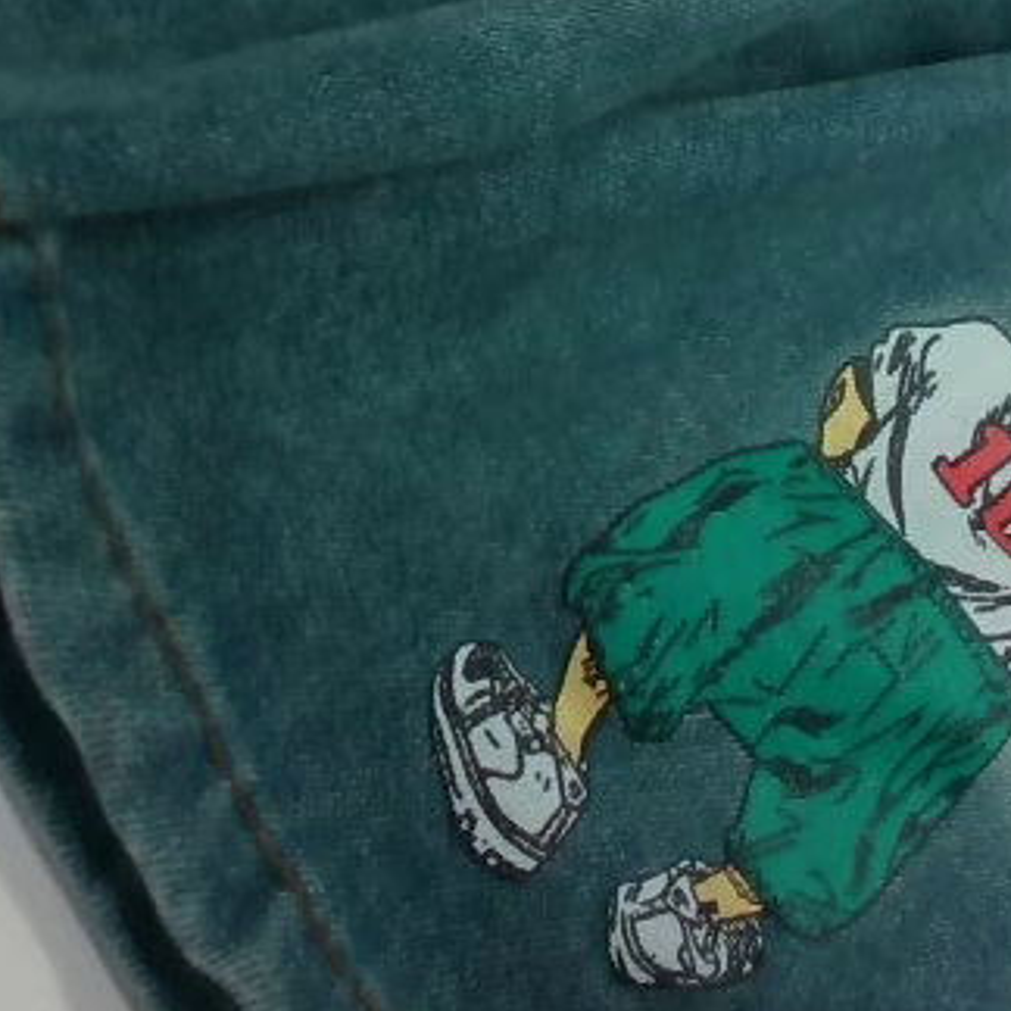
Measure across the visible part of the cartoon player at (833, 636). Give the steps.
Physical size ≈ 5.6 cm
Endpoints: (703, 473), (960, 794)
Apparent size = √((960 − 703)² + (794 − 473)²) = 411 px
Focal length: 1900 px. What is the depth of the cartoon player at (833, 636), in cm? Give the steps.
Depth = focal length × physical size / apparent size = 1900 × 5.6 / 411 = 25.9 cm
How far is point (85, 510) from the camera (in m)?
0.185
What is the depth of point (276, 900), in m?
0.189
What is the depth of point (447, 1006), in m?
0.196
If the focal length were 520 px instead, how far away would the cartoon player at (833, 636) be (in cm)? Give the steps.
Depth = focal length × physical size / apparent size = 520 × 5.6 / 411 = 7.1 cm
